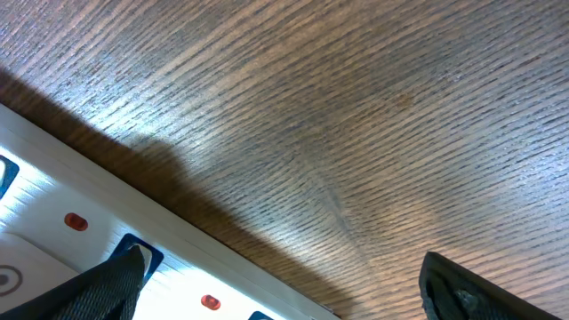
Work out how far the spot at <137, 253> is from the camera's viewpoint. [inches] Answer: 3.6 inches
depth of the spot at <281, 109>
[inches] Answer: 3.8 inches
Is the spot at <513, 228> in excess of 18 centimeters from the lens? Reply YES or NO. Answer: NO
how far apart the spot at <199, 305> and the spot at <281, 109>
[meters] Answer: 0.080 meters
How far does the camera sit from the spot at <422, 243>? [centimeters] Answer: 10.9 centimeters
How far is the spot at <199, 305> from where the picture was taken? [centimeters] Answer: 11.0 centimeters
